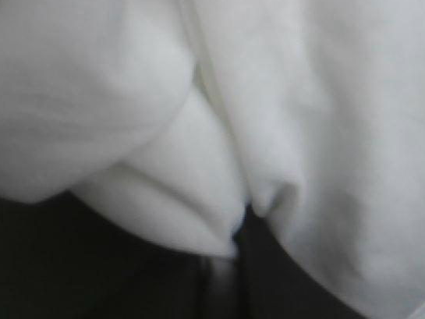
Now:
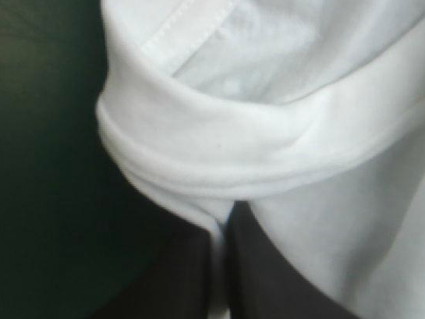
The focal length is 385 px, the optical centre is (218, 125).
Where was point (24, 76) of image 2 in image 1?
out of view
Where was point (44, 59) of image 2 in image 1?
out of view
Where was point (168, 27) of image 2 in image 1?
out of view
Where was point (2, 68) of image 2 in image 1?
out of view
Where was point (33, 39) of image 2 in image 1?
out of view
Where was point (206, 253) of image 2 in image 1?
on the gripper
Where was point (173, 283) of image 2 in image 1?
on the gripper
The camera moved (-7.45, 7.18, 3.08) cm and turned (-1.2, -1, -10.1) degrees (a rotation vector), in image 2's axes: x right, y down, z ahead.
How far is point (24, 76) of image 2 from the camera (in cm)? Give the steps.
Match in image 1: out of view, so can't triangulate
Estimated depth: about 9.6 cm
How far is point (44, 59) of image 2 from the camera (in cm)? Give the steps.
Match in image 1: out of view, so can't triangulate
Estimated depth: about 9.4 cm
